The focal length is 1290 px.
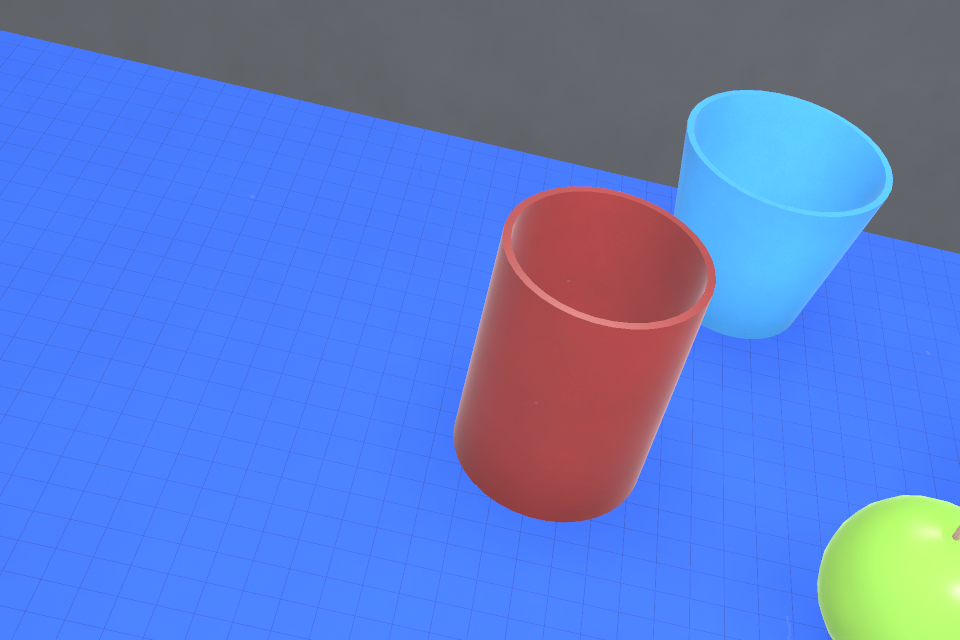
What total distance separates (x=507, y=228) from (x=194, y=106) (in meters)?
0.252

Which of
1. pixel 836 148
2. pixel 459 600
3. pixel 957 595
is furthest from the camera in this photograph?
pixel 836 148

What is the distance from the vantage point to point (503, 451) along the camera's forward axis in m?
0.468

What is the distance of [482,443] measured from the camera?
476 mm

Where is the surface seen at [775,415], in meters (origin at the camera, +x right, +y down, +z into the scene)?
(0.125, 0.040, 0.548)

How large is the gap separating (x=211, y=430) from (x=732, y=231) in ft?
0.739

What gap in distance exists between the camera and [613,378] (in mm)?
432

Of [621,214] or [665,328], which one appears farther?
[621,214]

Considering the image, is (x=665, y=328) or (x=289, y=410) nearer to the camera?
(x=665, y=328)

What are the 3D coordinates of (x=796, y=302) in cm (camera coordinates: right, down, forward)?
(13.9, -0.8, 56.7)

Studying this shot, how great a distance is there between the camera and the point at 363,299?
55.4cm

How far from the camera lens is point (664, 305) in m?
0.482

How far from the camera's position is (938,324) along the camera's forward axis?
0.615m

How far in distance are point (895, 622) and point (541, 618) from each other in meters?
0.117

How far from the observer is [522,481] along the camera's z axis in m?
0.472

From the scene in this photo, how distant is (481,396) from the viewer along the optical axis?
1.534ft

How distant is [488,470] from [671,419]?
0.095 metres
